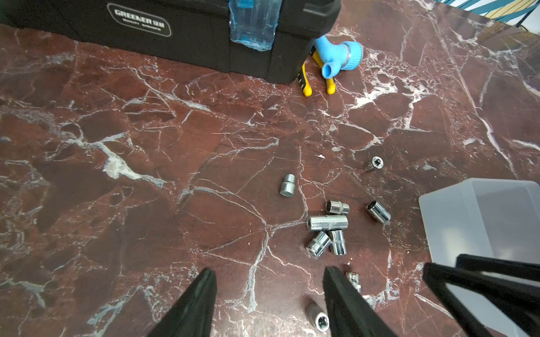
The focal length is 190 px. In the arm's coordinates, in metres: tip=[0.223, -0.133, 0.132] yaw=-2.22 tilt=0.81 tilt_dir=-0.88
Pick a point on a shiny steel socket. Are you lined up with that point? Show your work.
Shiny steel socket: at (375, 208)
Where the gripper would land if lowered straight down: (242, 252)
Gap right in the image ≈ 0.166 m
Gap up in the image ≈ 0.047 m
Image right, in the arm's axes = (cos(yaw), sin(yaw)) = (cos(-2.22), sin(-2.22)) = (-0.605, -0.797)
Image up, in the arm's axes = (-sin(yaw), cos(yaw)) = (0.797, -0.605)
Move = gap right * image right + gap up * image up = 0.166 * (-0.605, -0.797) + 0.047 * (0.797, -0.605) = (-0.063, -0.161) m
Goal = tip + move = (0.223, -0.133) + (-0.063, -0.161) = (0.160, -0.294) m
Distance to move = sqrt((-0.063)^2 + (-0.161)^2) = 0.173 m
Lined up (within 0.02 m)? 0.173 >= 0.02, so no
